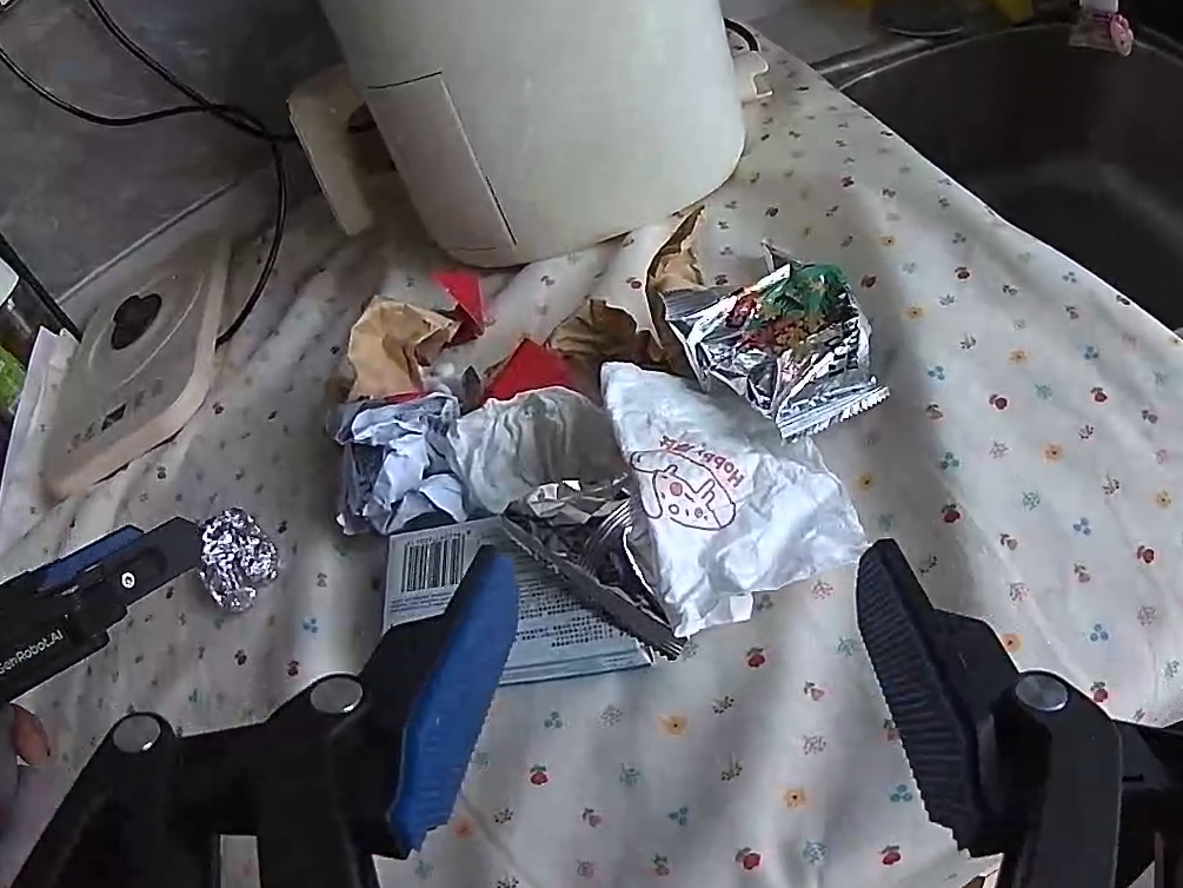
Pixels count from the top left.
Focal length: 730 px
Viewed from the camera, which direction does the foil ball move if it trades places with the white printed wrapper: right or left?
Answer:
right
When passing the foil ball over to the silver snack packet at x=779, y=338, does the object travel leftward in the photo?
Answer:
no
Sliding a ruler held flat across the picture from its bottom edge upward, which of the silver snack packet at x=779, y=338 or the white printed wrapper does the ruler reach first?
Answer:
the white printed wrapper
